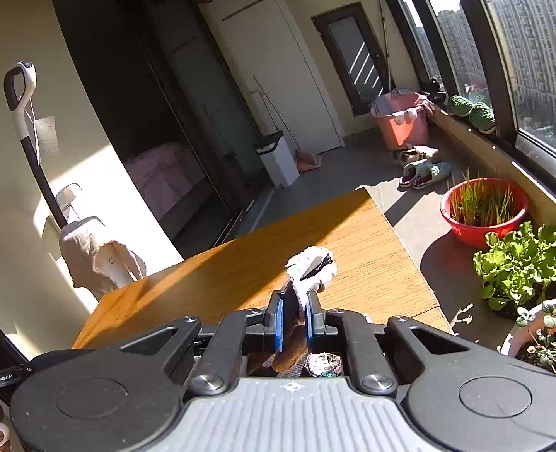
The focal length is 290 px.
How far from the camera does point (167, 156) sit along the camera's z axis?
2.138 m

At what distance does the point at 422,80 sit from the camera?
197.9cm

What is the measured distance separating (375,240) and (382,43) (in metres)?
2.375

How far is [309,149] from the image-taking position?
2529 mm

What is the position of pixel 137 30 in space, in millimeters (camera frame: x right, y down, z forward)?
(-931, -1262, 1391)

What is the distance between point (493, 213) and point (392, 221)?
1.617 feet

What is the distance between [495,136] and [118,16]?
230.7 cm

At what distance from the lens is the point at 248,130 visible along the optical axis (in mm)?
2501

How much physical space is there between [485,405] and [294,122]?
2.577 meters

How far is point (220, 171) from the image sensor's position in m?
1.864

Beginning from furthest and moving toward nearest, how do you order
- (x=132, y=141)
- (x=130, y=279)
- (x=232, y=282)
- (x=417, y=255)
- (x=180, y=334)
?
1. (x=132, y=141)
2. (x=417, y=255)
3. (x=130, y=279)
4. (x=232, y=282)
5. (x=180, y=334)

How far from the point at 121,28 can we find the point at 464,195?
215.5 cm

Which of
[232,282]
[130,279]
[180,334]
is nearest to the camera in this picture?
[180,334]

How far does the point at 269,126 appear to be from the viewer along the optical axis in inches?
98.11

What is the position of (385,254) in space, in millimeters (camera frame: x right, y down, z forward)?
(113, 30, 287)

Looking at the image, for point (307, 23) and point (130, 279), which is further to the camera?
point (307, 23)

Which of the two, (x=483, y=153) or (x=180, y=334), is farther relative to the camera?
(x=483, y=153)

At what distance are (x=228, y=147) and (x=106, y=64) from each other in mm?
1171

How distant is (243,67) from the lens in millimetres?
2293

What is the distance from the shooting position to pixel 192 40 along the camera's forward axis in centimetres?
197.1

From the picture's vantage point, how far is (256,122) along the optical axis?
252.9 cm

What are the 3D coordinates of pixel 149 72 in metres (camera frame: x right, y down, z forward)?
(-0.849, -0.990, 1.547)
